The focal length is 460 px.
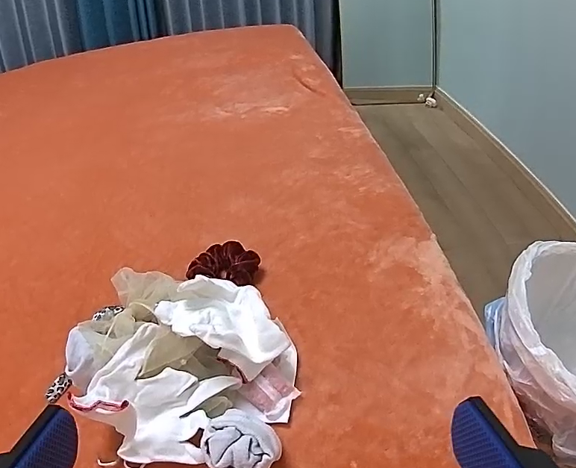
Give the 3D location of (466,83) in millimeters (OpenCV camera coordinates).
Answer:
(802, -683, 1879)

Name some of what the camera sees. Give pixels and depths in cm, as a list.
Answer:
- orange bed cover (36, 231): 60.9 cm
- dark red scrunchie (224, 261): 51.1 cm

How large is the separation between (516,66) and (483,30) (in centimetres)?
26.9

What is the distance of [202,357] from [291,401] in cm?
8.7

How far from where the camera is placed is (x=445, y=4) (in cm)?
190.4

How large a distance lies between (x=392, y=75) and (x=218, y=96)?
1.484 m

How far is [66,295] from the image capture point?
0.501 metres

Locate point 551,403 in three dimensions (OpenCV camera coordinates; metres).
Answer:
(0.250, 0.152, 0.359)

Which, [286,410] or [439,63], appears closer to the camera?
[286,410]

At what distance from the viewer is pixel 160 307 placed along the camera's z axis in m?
0.377

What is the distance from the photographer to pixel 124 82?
1.120 meters

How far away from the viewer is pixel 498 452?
85 millimetres

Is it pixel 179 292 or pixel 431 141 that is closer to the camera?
pixel 179 292

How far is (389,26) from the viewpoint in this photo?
2050mm

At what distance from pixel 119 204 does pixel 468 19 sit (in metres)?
1.746

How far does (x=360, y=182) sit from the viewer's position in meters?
0.664

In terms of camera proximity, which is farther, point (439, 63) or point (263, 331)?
point (439, 63)

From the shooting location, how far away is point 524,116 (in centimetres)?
148.5
